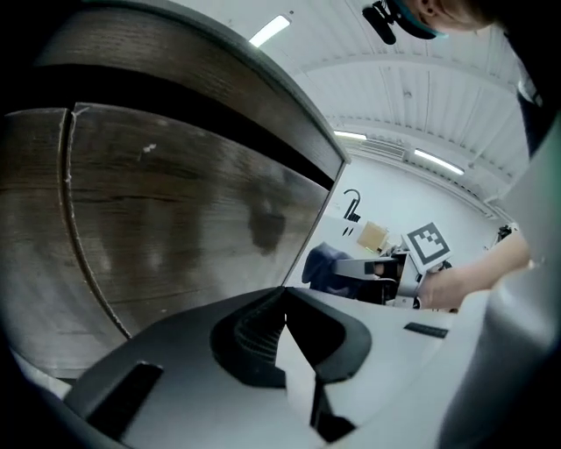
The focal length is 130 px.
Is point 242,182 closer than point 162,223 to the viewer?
No

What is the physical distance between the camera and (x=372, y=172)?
11.818 ft

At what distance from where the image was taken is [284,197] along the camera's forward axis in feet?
0.643

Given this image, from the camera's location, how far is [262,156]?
13.9cm

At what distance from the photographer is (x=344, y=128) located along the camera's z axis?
10.115 feet

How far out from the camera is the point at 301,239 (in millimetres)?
300

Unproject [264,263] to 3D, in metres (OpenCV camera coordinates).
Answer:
(-0.034, 0.076, 0.246)

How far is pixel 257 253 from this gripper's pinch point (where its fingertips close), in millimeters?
118

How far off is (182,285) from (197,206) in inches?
4.44

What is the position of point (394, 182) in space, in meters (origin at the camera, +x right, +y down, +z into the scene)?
(3.348, -1.218, 3.160)

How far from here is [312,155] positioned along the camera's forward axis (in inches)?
7.32

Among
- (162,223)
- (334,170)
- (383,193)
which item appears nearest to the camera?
(162,223)

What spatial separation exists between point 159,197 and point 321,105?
165.63 inches

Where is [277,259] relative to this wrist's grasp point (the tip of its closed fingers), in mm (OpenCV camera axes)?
(-18, 21, 162)

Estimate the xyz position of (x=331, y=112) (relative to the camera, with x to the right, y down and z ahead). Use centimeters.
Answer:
(134.0, -301.3, 285.2)

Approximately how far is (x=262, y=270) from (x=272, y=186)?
16.8cm

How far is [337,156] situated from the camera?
23.6cm

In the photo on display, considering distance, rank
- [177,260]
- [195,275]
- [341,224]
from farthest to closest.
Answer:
[341,224] > [195,275] > [177,260]

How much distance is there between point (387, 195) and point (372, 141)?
161.8 cm

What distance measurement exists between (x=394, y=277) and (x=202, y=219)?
0.267 meters

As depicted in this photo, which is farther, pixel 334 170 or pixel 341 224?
pixel 341 224

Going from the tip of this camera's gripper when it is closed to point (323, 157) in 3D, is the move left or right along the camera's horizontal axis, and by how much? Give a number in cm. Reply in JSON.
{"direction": "right", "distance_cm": 6.3}

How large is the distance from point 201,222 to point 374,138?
14.744ft

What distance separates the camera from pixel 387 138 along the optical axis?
2632 mm

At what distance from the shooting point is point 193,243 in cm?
13.1

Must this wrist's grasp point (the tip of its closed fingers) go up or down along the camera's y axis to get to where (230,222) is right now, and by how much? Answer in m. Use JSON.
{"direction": "up", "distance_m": 0.055}
